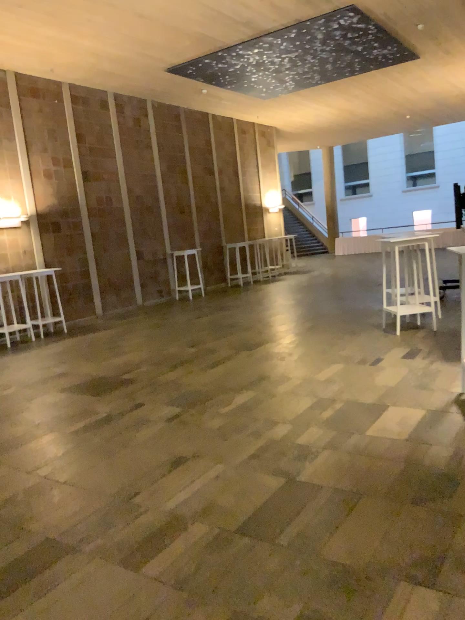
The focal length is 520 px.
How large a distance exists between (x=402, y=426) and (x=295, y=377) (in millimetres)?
1444

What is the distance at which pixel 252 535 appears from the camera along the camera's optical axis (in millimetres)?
2533

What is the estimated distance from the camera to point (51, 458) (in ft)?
12.2

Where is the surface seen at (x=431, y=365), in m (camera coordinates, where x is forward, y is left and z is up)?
(4.88, -1.88, -0.59)

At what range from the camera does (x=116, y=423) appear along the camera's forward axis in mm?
4242

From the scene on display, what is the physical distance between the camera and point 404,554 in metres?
2.28

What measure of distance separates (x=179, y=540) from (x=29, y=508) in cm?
102

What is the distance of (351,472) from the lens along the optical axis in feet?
10.0

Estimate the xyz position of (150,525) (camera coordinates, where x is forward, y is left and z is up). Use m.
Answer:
(2.70, 0.42, -1.16)

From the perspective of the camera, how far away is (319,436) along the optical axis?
361 centimetres

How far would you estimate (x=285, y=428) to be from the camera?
379cm

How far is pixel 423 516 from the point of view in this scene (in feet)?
8.40

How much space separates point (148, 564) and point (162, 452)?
1.21m

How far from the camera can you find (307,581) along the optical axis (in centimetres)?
217

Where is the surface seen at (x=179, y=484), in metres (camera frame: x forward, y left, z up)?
(3.11, 0.31, -1.09)

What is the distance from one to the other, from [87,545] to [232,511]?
2.47ft
